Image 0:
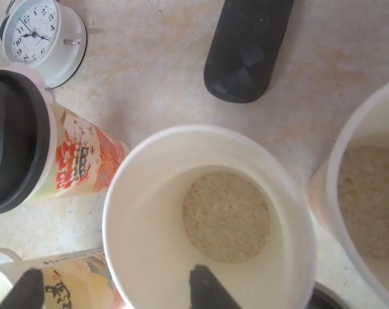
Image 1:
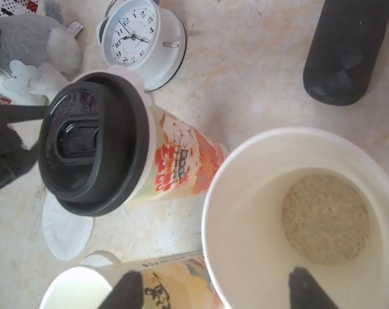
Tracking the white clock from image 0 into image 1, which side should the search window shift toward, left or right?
right
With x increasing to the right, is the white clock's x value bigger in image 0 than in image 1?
no
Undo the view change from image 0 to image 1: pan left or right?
right
